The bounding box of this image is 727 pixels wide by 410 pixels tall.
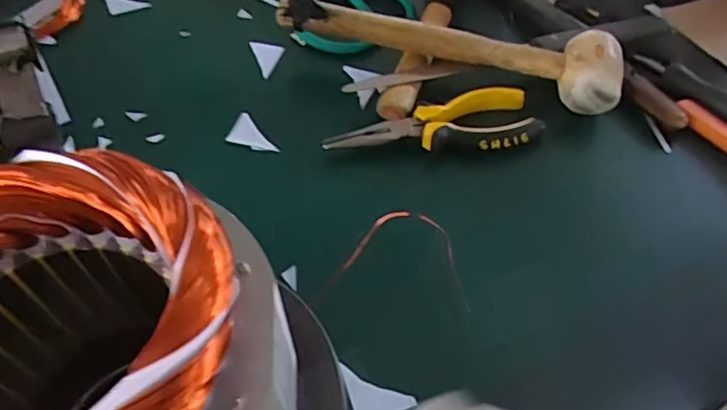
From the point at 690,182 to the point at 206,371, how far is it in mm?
362

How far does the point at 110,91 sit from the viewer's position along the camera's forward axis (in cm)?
47.6

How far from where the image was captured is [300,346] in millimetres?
320

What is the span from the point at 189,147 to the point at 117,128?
6.3 cm

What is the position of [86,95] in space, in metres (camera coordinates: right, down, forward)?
(-0.219, -0.087, 0.471)

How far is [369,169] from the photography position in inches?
16.88

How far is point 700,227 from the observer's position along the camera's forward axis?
0.376m

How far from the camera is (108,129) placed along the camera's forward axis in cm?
44.7

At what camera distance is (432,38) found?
445mm

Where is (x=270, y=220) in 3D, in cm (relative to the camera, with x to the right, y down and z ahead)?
(-6.6, 1.1, 41.6)

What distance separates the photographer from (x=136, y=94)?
474mm

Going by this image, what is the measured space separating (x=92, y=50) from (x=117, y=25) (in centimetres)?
3.8

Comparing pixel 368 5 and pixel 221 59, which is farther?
pixel 368 5

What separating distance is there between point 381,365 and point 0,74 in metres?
0.352

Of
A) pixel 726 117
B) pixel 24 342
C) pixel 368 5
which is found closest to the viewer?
pixel 24 342

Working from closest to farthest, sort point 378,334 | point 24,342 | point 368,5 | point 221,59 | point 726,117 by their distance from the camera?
1. point 24,342
2. point 378,334
3. point 726,117
4. point 221,59
5. point 368,5

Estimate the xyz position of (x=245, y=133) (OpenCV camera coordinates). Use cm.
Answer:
(-8.7, -5.3, 43.5)

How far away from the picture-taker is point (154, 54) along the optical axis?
0.505m

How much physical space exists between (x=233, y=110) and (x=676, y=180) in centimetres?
33.3

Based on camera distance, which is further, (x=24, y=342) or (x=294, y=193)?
(x=294, y=193)

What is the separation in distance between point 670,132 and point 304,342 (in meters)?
0.311

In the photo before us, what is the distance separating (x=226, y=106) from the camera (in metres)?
0.458

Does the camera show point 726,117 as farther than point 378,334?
Yes
